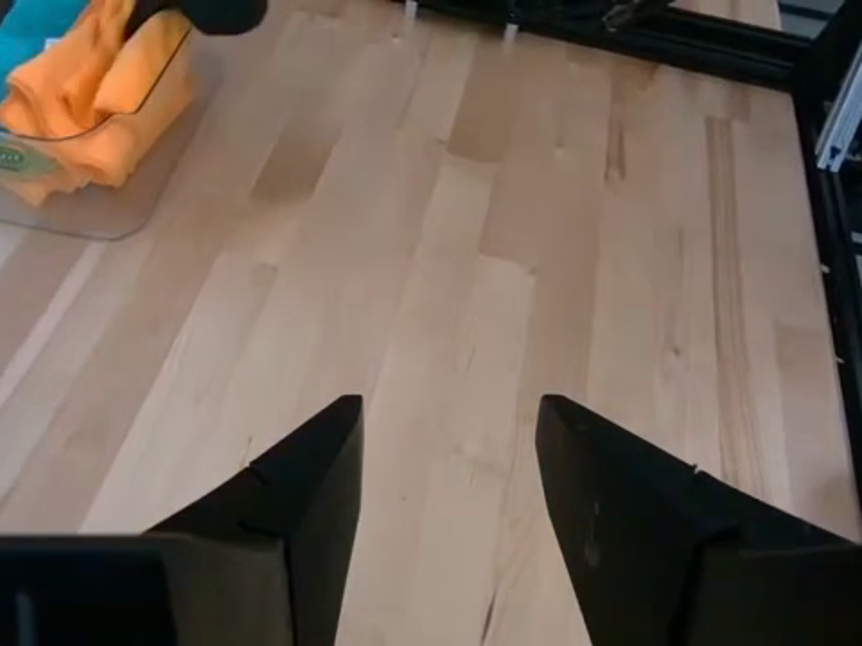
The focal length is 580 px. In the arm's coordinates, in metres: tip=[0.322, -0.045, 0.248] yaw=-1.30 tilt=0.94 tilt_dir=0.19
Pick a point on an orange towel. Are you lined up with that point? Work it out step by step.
Orange towel: pixel (103, 90)
Spot straight below the gripper: (367, 614)
Error right in the picture: about -0.196 m
Error up in the picture: about 0.308 m
Picture right, in the arm's axes = (cos(yaw), sin(yaw)) = (cos(-1.30), sin(-1.30)) = (0.267, -0.964)
Picture up, in the arm's axes = (-sin(yaw), cos(yaw)) = (0.964, 0.267)
Move = error right * picture right + error up * picture up = -0.196 * (0.267, -0.964) + 0.308 * (0.964, 0.267) = (0.245, 0.271) m
Target = tip + move = (0.322, -0.045) + (0.245, 0.271) = (0.567, 0.226) m
Length of the move = sqrt(0.245^2 + 0.271^2) = 0.365 m
Lined up (within 0.02 m)? 0.365 >= 0.02, so no
